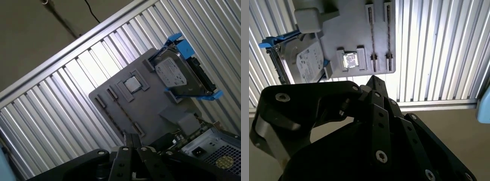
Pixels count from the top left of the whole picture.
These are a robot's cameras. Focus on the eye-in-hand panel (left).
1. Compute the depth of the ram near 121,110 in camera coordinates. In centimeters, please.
36.8 cm
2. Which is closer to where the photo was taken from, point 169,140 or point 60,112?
point 169,140
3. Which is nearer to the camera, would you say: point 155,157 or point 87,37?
point 155,157
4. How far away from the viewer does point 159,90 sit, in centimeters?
37.0 cm
